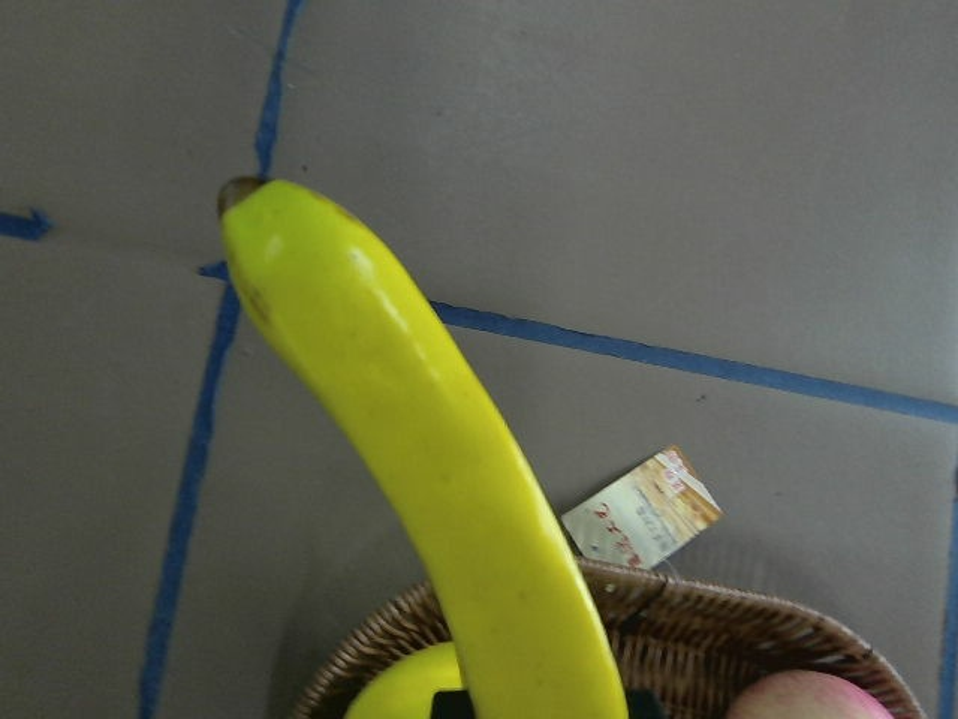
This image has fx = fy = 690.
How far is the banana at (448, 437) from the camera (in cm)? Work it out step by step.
Real size ≈ 2.2 cm
Opposite edges: (377, 479), (496, 410)
Size in the image = sqrt((496 - 377)^2 + (479 - 410)^2) = 138 px
Depth = focal length * real size / size in the image = 690 * 2.2 / 138 = 11.0 cm
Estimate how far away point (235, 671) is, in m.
0.312
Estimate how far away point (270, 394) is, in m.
0.321
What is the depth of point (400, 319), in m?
0.106
